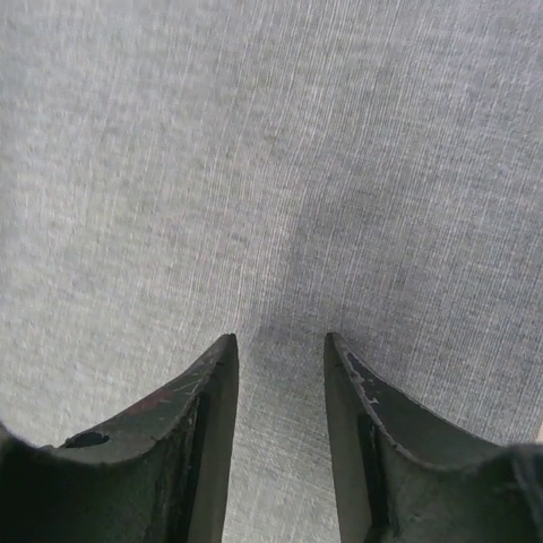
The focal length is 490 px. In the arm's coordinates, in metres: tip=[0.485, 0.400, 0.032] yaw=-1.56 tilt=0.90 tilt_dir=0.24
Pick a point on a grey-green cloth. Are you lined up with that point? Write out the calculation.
Grey-green cloth: at (129, 178)
Going straight down, the gripper lands at: (286, 339)
Error right in the image ≈ -0.055 m
Error up in the image ≈ 0.053 m
Image right, in the arm's axes = (cos(yaw), sin(yaw)) = (cos(-1.56), sin(-1.56)) = (0.011, -1.000)
Image up, in the arm's axes = (-sin(yaw), cos(yaw)) = (1.000, 0.011)
Move = error right · image right + error up · image up = -0.055 · (0.011, -1.000) + 0.053 · (1.000, 0.011) = (0.052, 0.056) m
New position = tip + move = (0.485, 0.400) + (0.052, 0.056) = (0.537, 0.456) m
Distance to move = √(0.052² + 0.056²) = 0.076 m
Lined up (within 0.02 m)? 0.076 ≥ 0.02, so no
